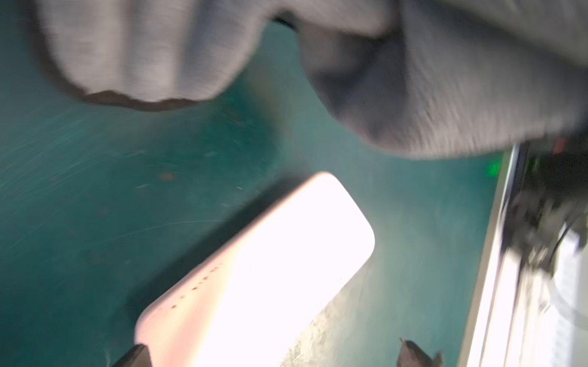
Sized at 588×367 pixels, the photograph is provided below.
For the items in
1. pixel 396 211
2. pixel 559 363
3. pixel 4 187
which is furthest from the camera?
pixel 559 363

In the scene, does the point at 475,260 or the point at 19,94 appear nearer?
the point at 19,94

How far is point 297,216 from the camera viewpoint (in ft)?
0.596

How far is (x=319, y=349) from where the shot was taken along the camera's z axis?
0.689ft

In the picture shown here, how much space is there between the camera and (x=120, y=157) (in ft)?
0.575

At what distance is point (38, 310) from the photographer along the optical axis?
5.91 inches

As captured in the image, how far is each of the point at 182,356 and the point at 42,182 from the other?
0.414 ft

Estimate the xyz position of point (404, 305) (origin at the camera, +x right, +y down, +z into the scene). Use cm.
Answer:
(9.2, 9.6, 24.6)

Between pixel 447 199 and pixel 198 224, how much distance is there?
0.776 ft

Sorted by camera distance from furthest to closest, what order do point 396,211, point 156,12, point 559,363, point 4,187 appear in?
1. point 559,363
2. point 396,211
3. point 4,187
4. point 156,12

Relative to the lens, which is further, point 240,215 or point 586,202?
point 586,202

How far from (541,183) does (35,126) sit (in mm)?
431

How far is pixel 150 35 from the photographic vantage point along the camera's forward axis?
10.1 cm

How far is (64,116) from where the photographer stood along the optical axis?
0.545 feet

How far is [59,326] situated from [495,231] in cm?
37.3

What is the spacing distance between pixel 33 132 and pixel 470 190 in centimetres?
36.9

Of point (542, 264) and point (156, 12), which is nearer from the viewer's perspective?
point (156, 12)

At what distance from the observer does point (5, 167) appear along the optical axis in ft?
0.498

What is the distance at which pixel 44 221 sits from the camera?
156 millimetres

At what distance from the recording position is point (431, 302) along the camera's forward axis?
0.845 feet

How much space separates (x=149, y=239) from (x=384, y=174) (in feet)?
0.646

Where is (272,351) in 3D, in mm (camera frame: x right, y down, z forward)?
(-13, 90, 164)

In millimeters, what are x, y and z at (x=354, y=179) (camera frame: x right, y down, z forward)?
(51, -4, 244)
